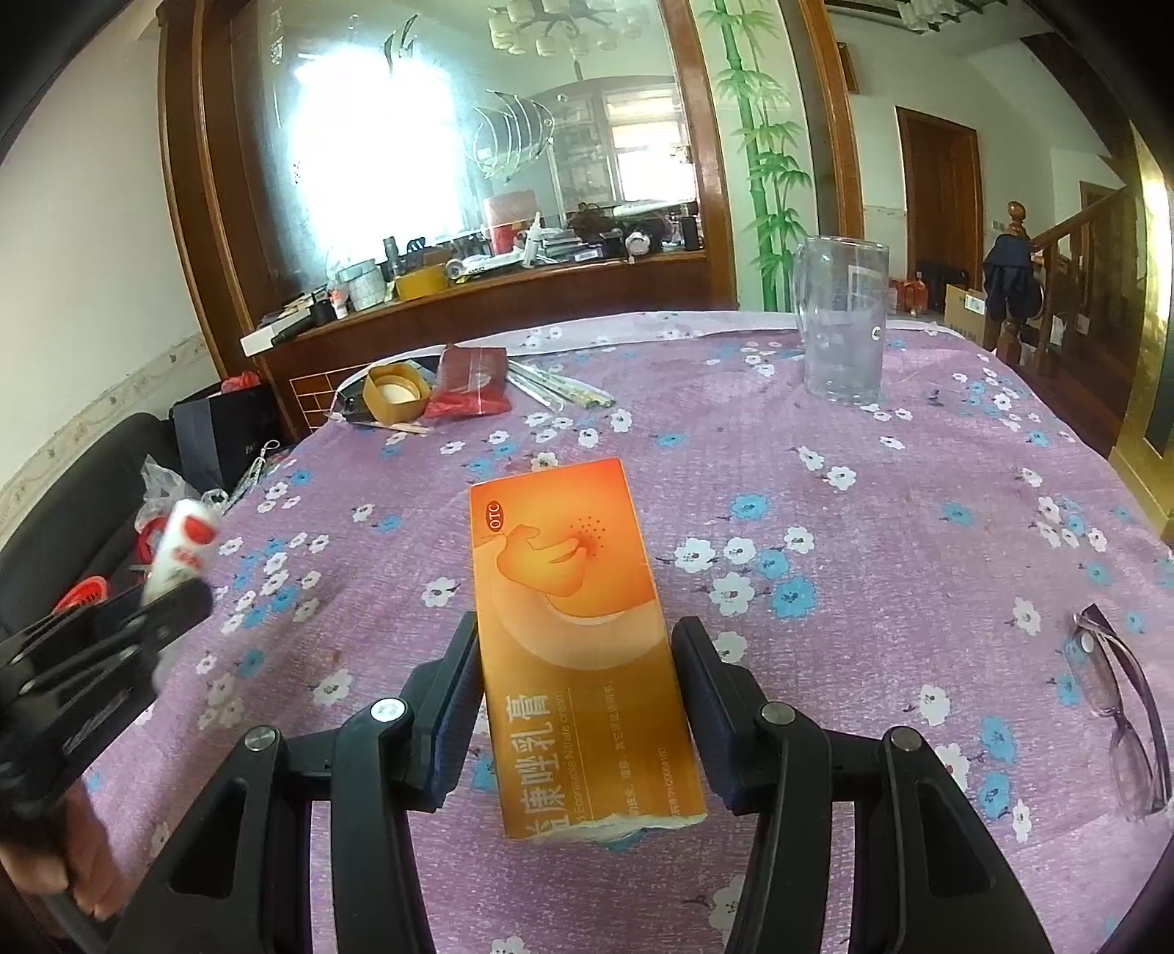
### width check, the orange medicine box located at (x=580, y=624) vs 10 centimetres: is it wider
No.

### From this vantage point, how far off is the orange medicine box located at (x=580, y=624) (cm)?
10.6 centimetres.

